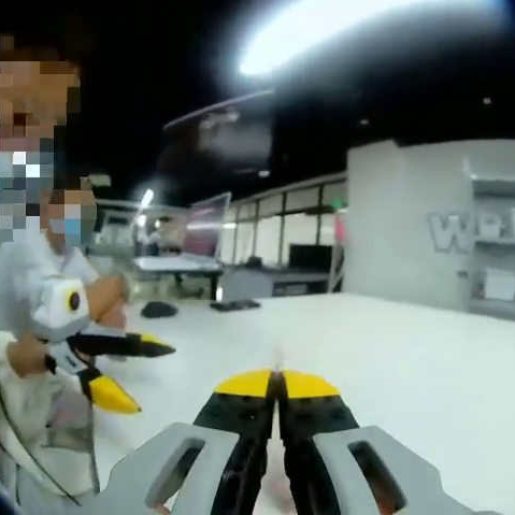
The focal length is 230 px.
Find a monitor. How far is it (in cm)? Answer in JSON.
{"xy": [205, 218], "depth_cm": 82.3}
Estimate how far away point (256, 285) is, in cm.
249.7
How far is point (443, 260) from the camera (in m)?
2.023
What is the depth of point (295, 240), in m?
4.503
